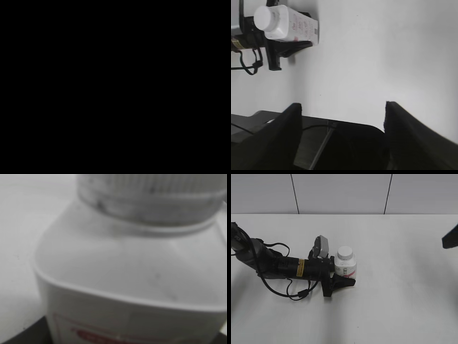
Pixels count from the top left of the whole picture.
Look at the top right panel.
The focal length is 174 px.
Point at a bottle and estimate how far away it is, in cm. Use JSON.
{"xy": [288, 25], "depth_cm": 30.4}
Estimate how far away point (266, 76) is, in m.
0.46
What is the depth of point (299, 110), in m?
0.11
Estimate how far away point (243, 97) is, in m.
0.50
